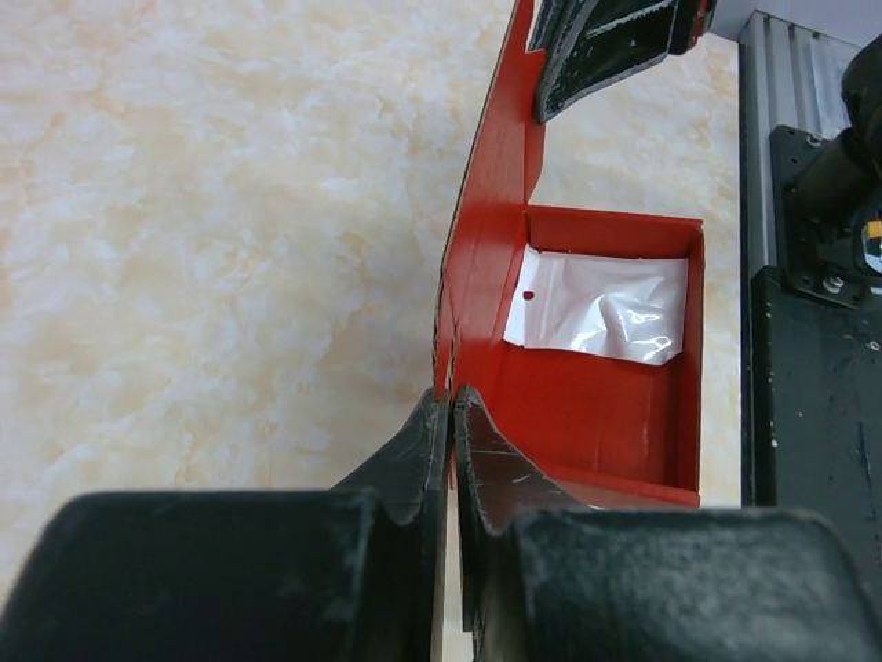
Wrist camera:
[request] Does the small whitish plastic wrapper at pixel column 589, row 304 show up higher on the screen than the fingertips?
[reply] Yes.
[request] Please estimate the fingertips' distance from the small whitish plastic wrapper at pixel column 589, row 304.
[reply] It's 125 millimeters.
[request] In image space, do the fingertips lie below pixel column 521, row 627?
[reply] No.
